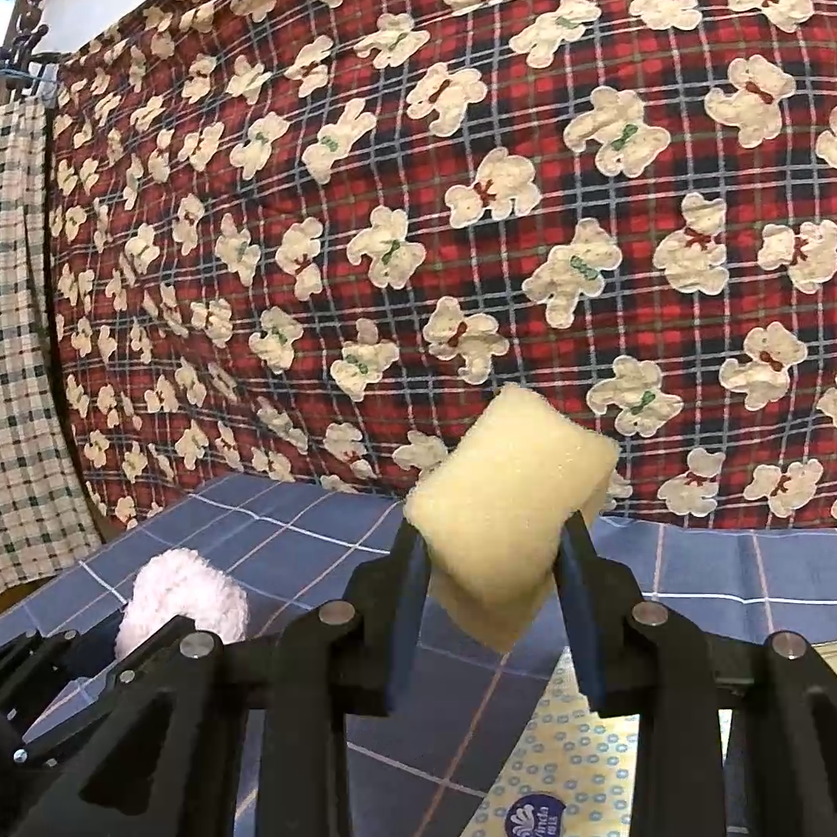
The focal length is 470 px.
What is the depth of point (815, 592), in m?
0.277
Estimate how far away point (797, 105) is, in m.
0.242
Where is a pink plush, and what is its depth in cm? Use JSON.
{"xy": [177, 581], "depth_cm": 16.7}
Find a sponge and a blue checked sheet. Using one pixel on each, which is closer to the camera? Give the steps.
Sponge: pixel (489, 515), depth ~ 11.2 cm
Blue checked sheet: pixel (425, 765), depth ~ 19.4 cm
Comparison: 11.2 < 19.4
Answer: sponge
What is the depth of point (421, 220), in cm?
35.9
